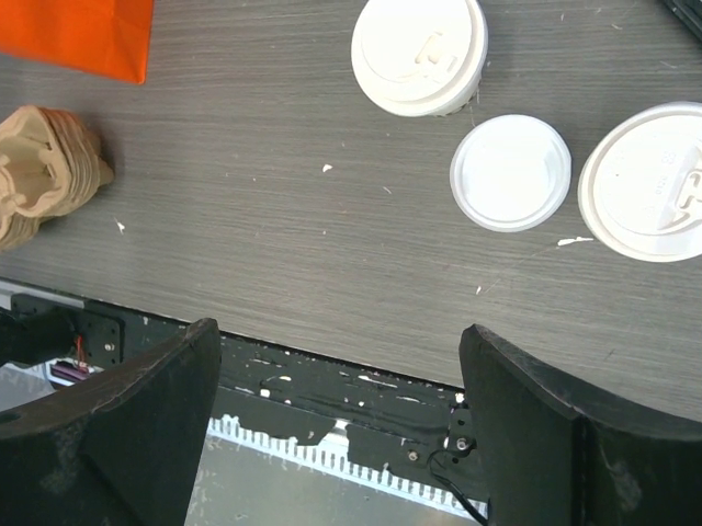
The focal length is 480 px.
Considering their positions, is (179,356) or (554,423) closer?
(554,423)

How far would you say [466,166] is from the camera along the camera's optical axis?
0.39m

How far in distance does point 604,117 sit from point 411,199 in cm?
16.9

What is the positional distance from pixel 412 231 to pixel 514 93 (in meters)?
0.15

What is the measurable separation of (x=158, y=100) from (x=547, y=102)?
0.40m

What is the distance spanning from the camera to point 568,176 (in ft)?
1.20

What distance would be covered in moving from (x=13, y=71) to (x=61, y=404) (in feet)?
2.29

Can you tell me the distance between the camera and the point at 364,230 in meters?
0.46

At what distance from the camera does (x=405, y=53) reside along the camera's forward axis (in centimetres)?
30.8

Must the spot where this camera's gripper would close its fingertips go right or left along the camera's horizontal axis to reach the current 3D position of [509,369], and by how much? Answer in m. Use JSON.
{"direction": "right", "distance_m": 0.038}

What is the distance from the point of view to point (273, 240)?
19.66 inches

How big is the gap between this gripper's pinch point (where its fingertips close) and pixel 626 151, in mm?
217

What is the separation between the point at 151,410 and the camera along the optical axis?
0.10 metres

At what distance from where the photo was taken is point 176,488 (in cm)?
10.8

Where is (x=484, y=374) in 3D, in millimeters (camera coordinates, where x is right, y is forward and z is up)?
(34, 119, -28)

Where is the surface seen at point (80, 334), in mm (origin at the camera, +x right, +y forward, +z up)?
(-350, 608, -93)

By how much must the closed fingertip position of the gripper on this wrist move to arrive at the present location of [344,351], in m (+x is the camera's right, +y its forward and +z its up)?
(-0.002, 0.339, -0.071)

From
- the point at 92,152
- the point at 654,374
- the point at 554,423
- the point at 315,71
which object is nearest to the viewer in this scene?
the point at 554,423

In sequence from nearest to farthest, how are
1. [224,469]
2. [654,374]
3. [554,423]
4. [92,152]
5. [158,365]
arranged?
[554,423] → [158,365] → [654,374] → [92,152] → [224,469]

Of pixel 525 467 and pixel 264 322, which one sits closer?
pixel 525 467

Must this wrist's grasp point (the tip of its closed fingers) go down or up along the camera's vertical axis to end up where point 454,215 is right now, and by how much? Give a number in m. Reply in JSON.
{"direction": "up", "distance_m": 0.063}

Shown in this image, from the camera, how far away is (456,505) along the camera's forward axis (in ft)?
1.52

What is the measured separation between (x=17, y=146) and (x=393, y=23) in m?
0.45

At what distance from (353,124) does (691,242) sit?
29.0cm

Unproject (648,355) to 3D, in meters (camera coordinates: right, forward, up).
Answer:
(0.246, 0.389, -0.077)

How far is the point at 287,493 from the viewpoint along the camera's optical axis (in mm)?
536
